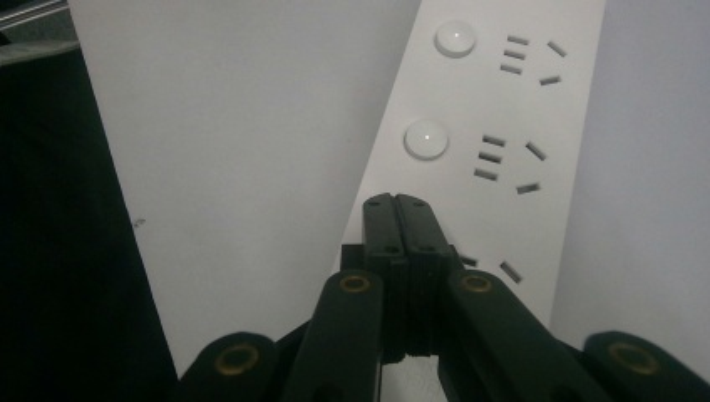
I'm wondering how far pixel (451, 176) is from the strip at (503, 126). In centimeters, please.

2.6cm

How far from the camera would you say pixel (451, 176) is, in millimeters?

120mm

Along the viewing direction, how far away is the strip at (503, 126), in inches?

4.9in

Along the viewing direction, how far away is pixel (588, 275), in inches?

5.6in

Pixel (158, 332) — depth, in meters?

0.145m

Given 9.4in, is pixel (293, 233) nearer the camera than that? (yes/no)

yes

